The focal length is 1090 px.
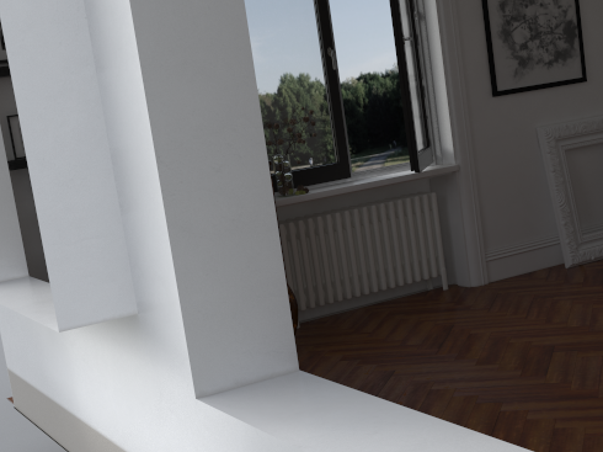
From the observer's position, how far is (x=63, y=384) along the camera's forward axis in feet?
17.2

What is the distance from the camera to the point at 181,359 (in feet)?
12.0

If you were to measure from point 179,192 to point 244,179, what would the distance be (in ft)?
0.59

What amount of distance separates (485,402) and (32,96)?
264cm

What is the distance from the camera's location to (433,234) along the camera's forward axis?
8003mm

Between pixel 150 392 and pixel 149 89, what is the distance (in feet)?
5.58

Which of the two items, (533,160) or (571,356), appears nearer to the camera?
(571,356)

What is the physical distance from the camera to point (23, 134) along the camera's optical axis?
378cm

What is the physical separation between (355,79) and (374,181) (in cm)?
397

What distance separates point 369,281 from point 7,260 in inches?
120

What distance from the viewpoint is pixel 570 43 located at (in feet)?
27.1

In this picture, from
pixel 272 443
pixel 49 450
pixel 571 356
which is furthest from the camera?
pixel 49 450

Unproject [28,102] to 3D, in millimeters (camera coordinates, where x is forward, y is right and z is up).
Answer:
(3781, -937, 422)

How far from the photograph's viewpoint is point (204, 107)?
2.71 metres

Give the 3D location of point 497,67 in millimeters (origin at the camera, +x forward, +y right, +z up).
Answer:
(7957, 1422, 1147)

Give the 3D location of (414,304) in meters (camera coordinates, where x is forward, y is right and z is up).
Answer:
(7.64, 0.79, -0.55)

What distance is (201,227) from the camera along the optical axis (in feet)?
8.92

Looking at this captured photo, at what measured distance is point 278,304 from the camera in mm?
2830

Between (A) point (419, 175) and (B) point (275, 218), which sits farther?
(A) point (419, 175)

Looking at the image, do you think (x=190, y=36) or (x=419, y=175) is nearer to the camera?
(x=190, y=36)

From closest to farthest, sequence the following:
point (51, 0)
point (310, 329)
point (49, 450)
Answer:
1. point (51, 0)
2. point (49, 450)
3. point (310, 329)

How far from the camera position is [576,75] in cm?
830

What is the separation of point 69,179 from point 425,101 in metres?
4.49
